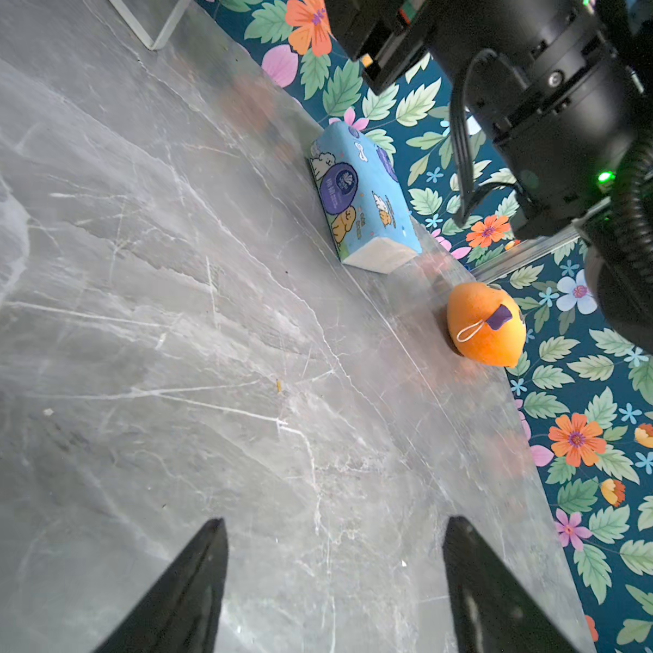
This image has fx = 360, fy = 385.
After a quarter turn counterclockwise, is the light-blue tissue pack below or above the orange plush toy?
Answer:
below
If a visual-servo error is the light-blue tissue pack's pixel position minus the orange plush toy's, does the x part of that error point right or left?
Answer:
left
Using the usual image convention with the origin at the top-left corner, which has a smaller row index: the light-blue tissue pack or the orange plush toy?
Answer:
the light-blue tissue pack
